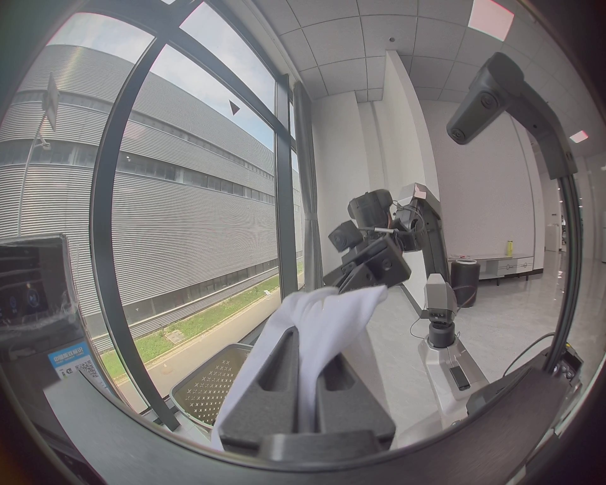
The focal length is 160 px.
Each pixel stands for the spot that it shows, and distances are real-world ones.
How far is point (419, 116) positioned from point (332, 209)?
1421mm

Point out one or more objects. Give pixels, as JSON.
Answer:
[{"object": "white garment", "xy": [322, 316]}]

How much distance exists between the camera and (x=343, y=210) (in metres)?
1.993

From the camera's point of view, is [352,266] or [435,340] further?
[435,340]

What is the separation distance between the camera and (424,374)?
651 mm

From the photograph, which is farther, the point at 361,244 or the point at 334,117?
the point at 334,117

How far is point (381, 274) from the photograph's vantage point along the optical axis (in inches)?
6.52

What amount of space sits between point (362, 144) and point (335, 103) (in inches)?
30.50

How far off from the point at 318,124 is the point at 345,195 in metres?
1.088

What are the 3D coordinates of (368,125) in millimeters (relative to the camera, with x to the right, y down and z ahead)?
(954, -1683, 1930)

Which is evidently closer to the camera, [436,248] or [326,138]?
[436,248]

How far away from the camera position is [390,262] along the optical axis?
15.9 centimetres

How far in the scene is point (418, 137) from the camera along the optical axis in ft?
3.704

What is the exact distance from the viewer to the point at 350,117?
1825 mm

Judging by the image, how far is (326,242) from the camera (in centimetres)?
208.5

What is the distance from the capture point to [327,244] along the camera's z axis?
6.834 ft

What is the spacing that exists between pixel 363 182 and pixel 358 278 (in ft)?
6.644

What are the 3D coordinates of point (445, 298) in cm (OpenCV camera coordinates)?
(38.4, 14.8, 34.0)
